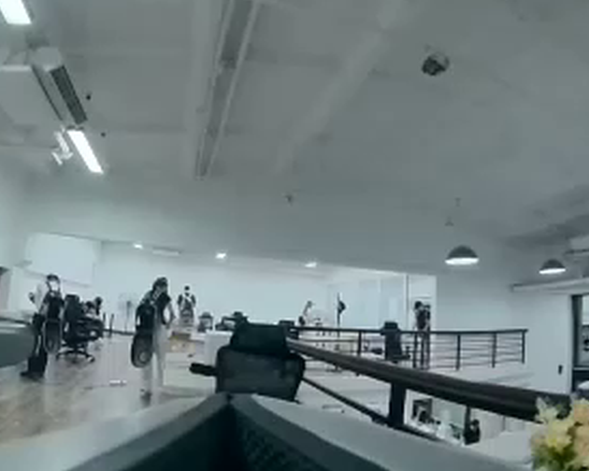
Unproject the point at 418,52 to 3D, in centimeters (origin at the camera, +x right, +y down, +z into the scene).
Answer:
(119.6, -167.9, 280.6)

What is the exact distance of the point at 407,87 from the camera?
324.4 cm

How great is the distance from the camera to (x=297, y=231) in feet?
17.25

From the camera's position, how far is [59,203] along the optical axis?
14.385ft

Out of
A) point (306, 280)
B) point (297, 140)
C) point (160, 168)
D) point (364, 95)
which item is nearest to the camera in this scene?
point (364, 95)

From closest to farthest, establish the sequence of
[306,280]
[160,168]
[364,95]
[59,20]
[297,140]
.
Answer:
1. [59,20]
2. [364,95]
3. [297,140]
4. [160,168]
5. [306,280]

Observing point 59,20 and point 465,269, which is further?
point 465,269

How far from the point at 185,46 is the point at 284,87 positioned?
1129 millimetres

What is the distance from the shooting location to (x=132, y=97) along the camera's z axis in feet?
10.32

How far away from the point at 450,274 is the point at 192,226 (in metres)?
4.63

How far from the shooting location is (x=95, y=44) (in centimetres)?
232.8

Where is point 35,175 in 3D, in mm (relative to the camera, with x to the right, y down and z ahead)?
(-4252, -1046, 4293)

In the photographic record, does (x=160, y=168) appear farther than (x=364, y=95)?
Yes

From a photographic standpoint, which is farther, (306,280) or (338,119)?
(306,280)

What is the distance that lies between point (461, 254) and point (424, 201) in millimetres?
1150

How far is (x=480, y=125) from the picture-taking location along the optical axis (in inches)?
145.12

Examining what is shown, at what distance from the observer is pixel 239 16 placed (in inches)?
90.35

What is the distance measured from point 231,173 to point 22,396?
421.4 cm

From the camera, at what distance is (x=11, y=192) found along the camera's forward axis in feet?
12.10

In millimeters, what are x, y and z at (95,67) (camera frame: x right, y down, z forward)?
(-1887, -1687, 2600)

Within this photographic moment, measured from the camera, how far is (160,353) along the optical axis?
380.6cm

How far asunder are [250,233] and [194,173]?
129.4 cm

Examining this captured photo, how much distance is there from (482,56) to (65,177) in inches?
228.99
